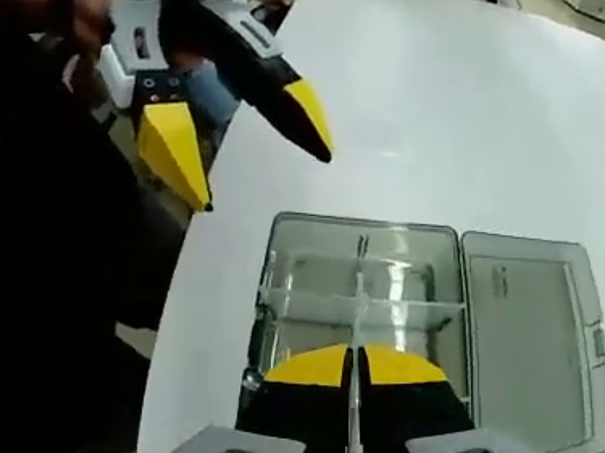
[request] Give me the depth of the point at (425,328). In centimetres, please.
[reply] From the lens, the point at (425,328) is about 21.3 cm away.
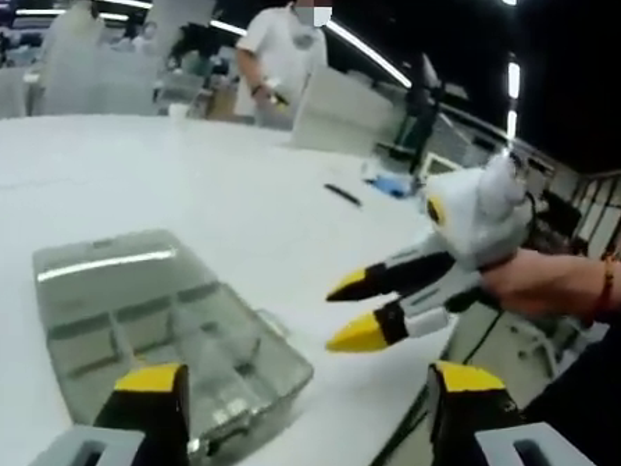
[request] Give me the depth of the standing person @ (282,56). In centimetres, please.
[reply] From the lens, the standing person @ (282,56) is about 138.6 cm away.
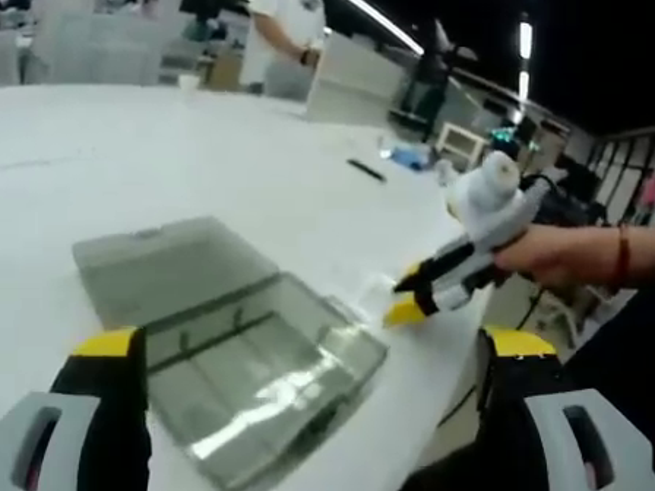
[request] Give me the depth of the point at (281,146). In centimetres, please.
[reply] From the lens, the point at (281,146) is about 73.5 cm away.
